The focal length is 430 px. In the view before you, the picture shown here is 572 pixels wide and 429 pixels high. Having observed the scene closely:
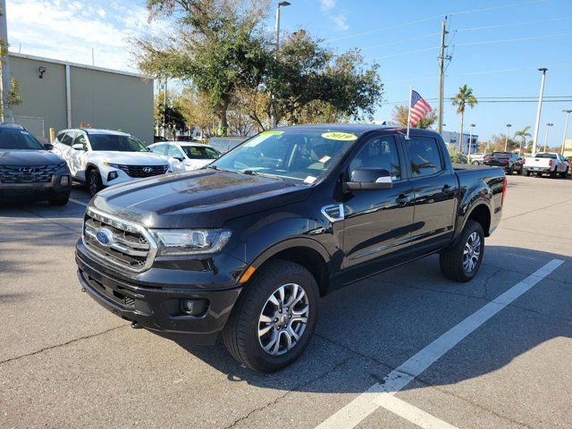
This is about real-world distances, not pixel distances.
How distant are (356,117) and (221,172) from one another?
69.8 ft

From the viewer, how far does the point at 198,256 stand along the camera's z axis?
271cm

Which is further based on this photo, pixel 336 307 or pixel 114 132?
pixel 114 132

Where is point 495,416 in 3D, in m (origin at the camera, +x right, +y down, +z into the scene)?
(1.34, 1.29, 2.75)

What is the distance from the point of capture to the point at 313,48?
21.4 meters

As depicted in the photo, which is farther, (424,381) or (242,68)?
(242,68)

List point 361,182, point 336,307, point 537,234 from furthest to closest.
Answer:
point 537,234 → point 336,307 → point 361,182

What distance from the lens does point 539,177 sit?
102ft

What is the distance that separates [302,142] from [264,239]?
1.53m

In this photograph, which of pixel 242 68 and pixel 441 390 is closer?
pixel 441 390

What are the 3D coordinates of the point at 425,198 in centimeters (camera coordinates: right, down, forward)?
(144, -16, 444)

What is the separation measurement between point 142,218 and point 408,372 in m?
2.24

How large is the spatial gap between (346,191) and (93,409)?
2.35m

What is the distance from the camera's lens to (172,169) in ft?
39.3

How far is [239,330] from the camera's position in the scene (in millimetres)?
2863

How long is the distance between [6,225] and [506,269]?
778cm

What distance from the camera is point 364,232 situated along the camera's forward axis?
369 centimetres

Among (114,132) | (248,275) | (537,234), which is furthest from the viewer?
(114,132)

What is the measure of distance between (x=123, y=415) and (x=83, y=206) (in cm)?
752

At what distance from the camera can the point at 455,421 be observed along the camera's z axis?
8.82 feet

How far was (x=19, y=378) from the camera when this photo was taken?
2.90m

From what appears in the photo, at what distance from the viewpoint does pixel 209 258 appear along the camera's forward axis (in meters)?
2.70

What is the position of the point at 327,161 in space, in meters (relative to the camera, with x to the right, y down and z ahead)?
(0.36, -0.46, 3.69)
